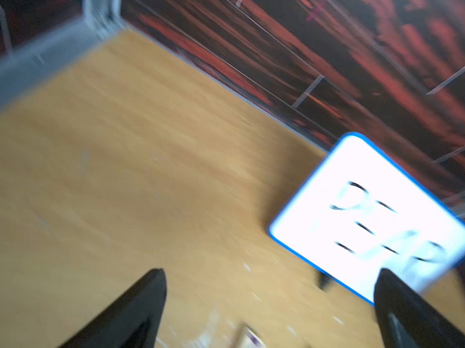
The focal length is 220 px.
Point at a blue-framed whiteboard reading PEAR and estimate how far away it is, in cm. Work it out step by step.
Location: (361, 221)
Edges: (336, 280), (417, 182)
Size in pixels = sqrt((417 - 336)^2 + (280 - 182)^2) = 127 px
Real size: about 20.1 cm
Depth = focal length * real size / size in pixels = 220 * 20.1 / 127 = 34.8 cm
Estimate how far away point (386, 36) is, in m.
0.436
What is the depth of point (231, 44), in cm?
48.7
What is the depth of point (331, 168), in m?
0.320
